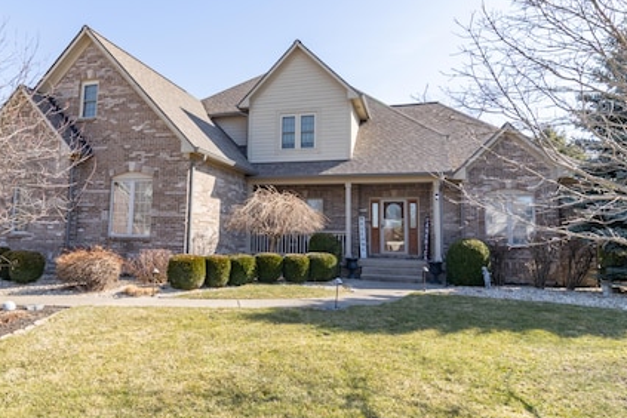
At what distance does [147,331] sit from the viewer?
6498 mm

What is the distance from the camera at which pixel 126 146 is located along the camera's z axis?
519 inches

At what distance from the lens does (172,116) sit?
13242mm

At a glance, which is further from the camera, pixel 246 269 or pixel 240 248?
pixel 240 248

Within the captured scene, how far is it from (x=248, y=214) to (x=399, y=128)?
7.98 metres

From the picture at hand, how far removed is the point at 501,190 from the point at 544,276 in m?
3.03

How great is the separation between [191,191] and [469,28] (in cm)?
944

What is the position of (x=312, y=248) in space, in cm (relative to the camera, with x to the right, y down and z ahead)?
(-11, 128, 1459)

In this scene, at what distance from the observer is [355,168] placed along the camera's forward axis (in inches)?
610

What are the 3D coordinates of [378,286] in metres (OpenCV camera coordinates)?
(1.76, 2.16, 12.67)

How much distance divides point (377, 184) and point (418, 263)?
11.2 feet

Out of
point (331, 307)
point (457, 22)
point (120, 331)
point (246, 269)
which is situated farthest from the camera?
point (246, 269)

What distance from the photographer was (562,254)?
541 inches

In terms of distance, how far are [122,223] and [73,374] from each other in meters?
9.25

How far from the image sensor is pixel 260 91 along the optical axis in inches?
653

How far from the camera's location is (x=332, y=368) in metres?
5.18

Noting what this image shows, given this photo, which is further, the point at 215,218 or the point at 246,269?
the point at 215,218

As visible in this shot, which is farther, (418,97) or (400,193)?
(400,193)

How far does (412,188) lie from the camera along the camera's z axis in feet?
53.7

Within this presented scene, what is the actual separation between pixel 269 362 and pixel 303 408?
1.24 metres

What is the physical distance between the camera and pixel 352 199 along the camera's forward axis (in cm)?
1638

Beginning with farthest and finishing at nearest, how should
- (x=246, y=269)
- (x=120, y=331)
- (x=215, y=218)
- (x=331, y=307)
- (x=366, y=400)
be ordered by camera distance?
(x=215, y=218) > (x=246, y=269) > (x=331, y=307) > (x=120, y=331) > (x=366, y=400)

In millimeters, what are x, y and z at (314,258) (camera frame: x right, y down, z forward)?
(-13, 1450, 13093)
